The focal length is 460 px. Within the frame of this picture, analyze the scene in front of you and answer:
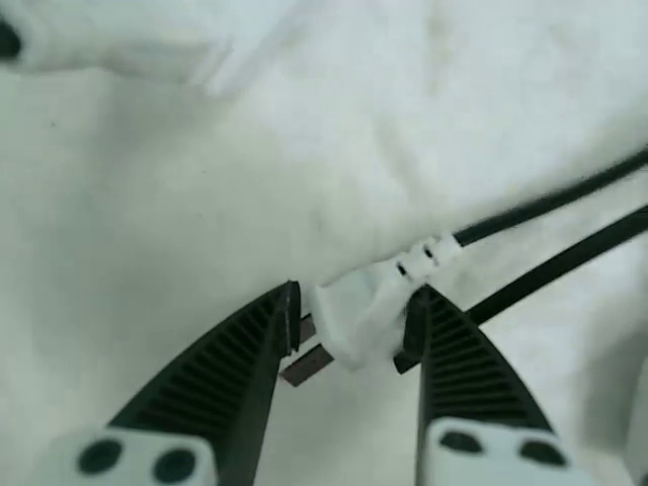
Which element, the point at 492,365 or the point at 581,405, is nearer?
the point at 492,365

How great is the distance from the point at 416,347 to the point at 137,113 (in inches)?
3.65

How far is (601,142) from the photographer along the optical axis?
0.106m

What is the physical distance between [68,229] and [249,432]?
0.087 meters

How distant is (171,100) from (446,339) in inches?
3.51

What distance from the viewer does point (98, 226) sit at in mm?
137

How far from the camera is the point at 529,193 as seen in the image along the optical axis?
11.3cm

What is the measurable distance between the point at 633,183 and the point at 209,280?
0.114 m

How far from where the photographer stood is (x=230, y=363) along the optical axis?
0.328ft

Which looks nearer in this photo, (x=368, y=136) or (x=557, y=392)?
(x=368, y=136)

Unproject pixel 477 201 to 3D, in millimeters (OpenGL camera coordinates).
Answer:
(40, 9, -116)

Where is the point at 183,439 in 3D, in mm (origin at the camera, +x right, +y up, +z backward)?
(-23, -34, -77)

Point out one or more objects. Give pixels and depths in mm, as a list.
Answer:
- white two-prong plug [358, 310]: 127 mm

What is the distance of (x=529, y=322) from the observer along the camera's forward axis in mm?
127

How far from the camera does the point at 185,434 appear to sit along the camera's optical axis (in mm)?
81

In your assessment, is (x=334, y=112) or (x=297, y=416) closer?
(x=334, y=112)

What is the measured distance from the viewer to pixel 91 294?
0.147 m

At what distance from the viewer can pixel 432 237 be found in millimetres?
121
